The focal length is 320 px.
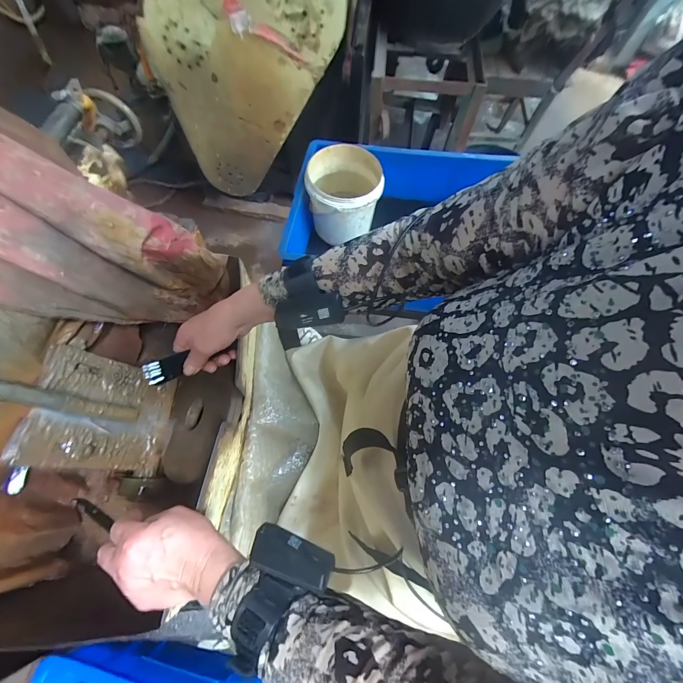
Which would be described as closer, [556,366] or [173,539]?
[556,366]

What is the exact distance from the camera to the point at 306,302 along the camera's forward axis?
348mm

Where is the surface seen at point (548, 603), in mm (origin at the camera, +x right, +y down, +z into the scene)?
(93, 117, 144)

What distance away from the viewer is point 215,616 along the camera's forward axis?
0.883 ft

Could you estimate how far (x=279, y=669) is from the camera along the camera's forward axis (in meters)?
0.232

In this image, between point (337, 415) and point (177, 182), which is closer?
point (337, 415)

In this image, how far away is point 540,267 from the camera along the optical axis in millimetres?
193

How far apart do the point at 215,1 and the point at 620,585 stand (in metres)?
1.353

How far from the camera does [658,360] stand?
137 mm

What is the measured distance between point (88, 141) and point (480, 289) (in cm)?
74.4

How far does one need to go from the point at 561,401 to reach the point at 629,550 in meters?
0.063

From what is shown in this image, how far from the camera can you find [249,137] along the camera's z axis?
118.3cm

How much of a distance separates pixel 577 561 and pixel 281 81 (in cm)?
136.9

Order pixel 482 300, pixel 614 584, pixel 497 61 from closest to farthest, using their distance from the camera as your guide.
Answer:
pixel 614 584 < pixel 482 300 < pixel 497 61

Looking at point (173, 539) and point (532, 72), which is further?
point (532, 72)

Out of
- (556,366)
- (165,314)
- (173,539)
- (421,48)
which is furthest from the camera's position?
(421,48)

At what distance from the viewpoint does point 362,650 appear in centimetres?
22.5

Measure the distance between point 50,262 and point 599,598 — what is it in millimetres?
577

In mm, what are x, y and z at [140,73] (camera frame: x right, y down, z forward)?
(-922, -1231, 1473)

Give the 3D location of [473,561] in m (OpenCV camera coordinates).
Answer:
(0.070, 0.116, 0.169)

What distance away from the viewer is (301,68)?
3.312 feet

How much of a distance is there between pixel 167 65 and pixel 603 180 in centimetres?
136.9

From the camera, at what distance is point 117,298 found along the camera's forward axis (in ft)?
1.573
